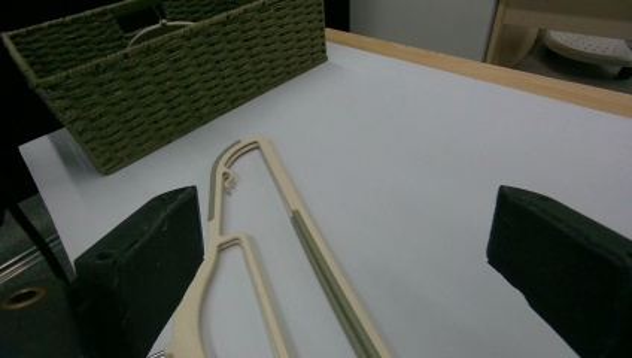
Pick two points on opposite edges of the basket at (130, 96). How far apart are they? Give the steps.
Actual span: about 36.5 cm
Edge pixels: (48, 105), (322, 33)
Span in pixels = sqrt((322 - 48)^2 + (105 - 33)^2) = 283 px
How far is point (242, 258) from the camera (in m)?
0.272
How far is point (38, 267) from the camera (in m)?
0.996
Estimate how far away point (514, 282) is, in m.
0.087
